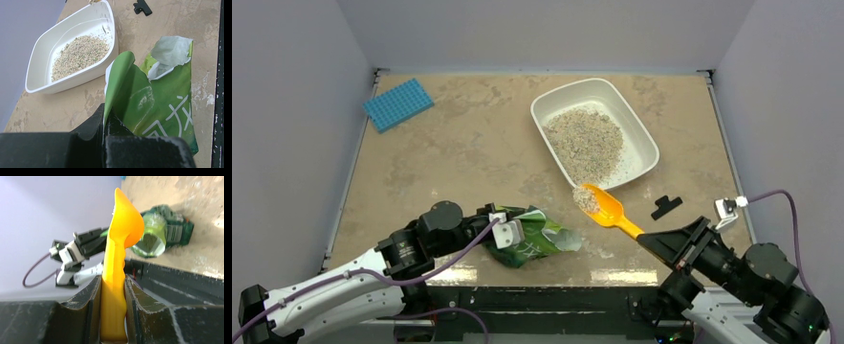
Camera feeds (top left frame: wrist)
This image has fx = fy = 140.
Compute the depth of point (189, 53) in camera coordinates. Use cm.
about 16.6 centimetres
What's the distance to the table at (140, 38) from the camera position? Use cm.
about 41.1 centimetres
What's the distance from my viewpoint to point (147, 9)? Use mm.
about 432 millimetres
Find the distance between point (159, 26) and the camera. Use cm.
about 39.6 centimetres
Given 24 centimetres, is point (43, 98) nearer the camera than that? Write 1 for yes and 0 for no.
0
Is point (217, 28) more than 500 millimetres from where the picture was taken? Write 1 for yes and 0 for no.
0
